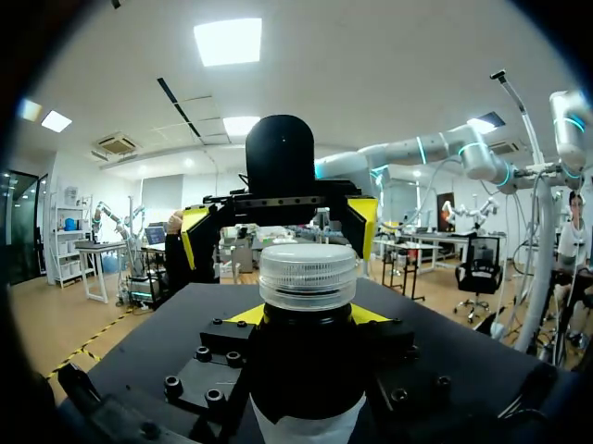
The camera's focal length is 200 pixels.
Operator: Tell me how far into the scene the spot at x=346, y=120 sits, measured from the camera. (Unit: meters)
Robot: 2.294 m
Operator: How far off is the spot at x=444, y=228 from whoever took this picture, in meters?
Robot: 3.627 m
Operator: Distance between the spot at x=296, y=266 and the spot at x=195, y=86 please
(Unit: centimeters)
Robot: 222.0 cm
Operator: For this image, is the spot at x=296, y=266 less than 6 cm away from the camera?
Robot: no
